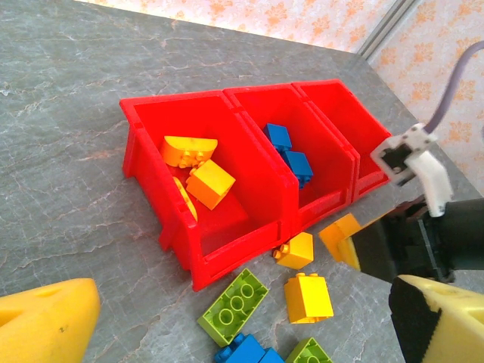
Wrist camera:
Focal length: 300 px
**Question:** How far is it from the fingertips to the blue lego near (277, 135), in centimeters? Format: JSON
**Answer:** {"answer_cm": 33.2}

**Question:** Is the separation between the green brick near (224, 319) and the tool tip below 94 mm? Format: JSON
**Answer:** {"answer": false}

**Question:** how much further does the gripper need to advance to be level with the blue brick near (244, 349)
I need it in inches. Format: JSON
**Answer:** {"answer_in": 3.4}

